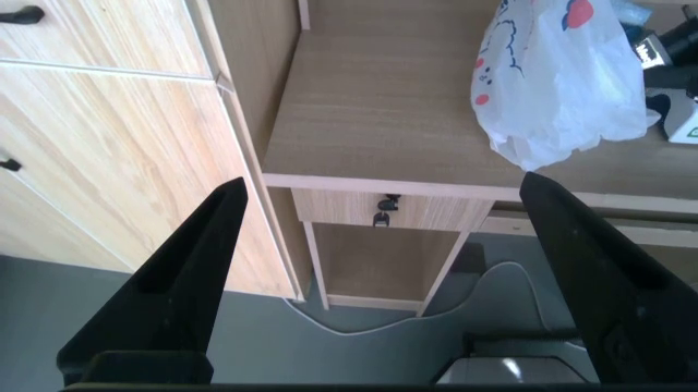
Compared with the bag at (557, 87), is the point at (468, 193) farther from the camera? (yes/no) Yes.
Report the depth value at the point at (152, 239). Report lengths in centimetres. Approx. 79.4 cm.
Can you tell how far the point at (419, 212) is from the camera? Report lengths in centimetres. Approx. 54.4 cm.
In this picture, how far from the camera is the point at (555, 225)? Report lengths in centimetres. Approx. 10.9 cm.
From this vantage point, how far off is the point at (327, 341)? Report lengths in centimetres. Approx. 103.6 cm.
